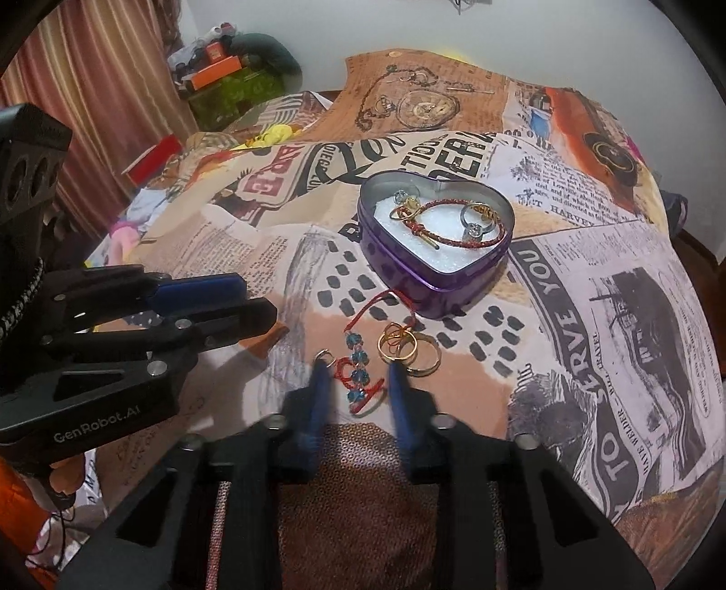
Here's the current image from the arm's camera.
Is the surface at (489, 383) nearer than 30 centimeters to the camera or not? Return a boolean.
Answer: True
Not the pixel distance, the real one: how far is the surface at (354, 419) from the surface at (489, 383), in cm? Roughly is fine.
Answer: It comes to 7 centimeters.
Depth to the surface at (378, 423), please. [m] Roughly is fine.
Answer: Somewhere near 0.11 meters.
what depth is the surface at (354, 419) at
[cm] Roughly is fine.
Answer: The depth is 11 centimeters.
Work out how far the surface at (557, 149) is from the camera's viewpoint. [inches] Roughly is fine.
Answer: It's about 14 inches away.
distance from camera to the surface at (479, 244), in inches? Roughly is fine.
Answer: Somewhere near 6 inches.
